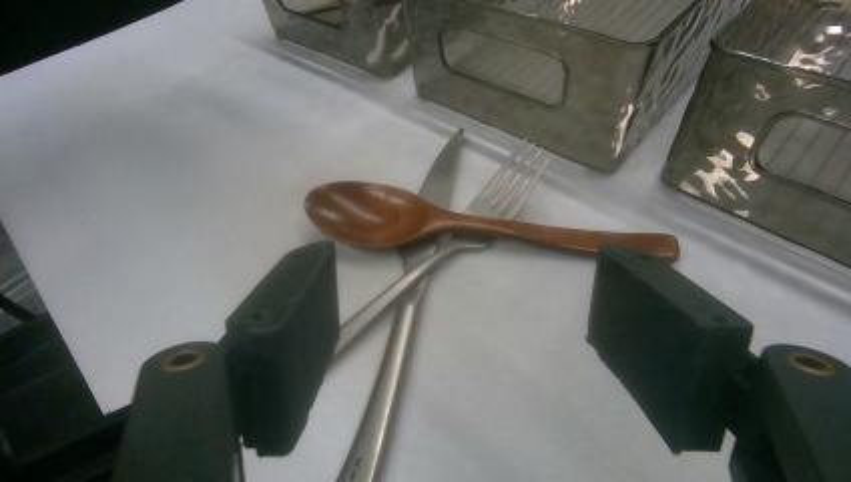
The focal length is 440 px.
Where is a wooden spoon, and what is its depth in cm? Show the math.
Location: (370, 215)
Edges: (305, 210), (677, 241)
Span in the image = √((677 - 305)² + (241 - 210)²) = 373 px
True span ≈ 18.2 cm
Depth = focal length · true span / span in the image = 440 · 18.2 / 373 = 21.5 cm
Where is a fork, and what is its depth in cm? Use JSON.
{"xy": [500, 199], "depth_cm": 24.0}
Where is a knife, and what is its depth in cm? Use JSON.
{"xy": [438, 177], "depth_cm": 25.5}
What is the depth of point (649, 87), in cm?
20.9
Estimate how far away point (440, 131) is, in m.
0.284
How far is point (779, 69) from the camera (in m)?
0.162
